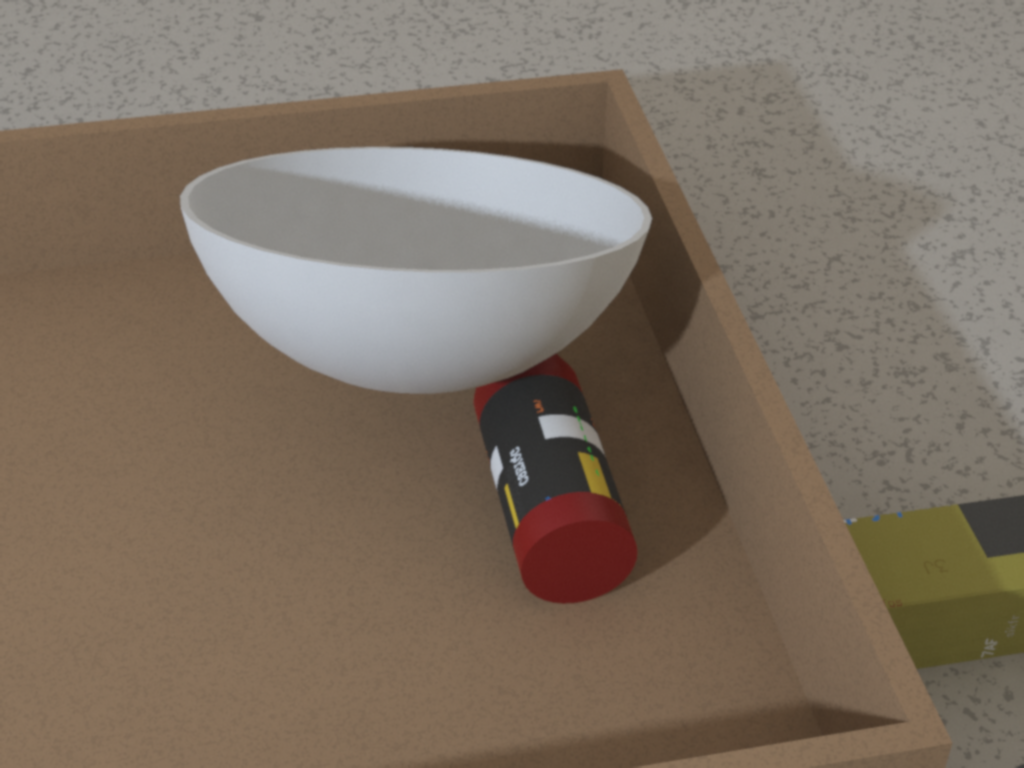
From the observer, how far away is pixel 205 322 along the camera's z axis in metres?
0.763

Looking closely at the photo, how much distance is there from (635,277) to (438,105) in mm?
122

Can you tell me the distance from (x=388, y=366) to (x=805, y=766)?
0.680 feet

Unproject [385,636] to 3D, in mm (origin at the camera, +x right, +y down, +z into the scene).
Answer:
(-47, 95, 623)

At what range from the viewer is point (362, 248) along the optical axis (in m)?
0.723

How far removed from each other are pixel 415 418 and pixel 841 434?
183 millimetres

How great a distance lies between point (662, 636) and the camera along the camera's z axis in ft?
2.049

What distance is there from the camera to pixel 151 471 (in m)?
0.689

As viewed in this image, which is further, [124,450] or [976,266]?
[976,266]

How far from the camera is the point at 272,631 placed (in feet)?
2.050

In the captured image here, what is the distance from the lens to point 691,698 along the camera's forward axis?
603 mm

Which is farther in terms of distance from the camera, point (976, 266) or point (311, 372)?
point (976, 266)

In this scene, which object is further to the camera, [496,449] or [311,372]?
[311,372]

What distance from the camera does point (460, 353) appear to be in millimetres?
594

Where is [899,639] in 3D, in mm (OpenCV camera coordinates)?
(124, 81, 531)

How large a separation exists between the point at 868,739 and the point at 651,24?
1.887 ft

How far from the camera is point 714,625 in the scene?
62.9 centimetres
